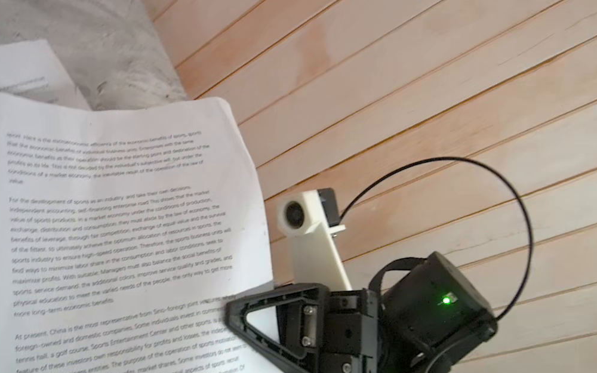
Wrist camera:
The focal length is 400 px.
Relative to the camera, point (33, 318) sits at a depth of twenty-two centimetres.
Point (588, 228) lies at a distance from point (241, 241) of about fifty-one centimetres.
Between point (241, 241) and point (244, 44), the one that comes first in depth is point (241, 241).
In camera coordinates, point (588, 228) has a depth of sixty centimetres.
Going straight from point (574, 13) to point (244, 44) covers thirty-nine centimetres.
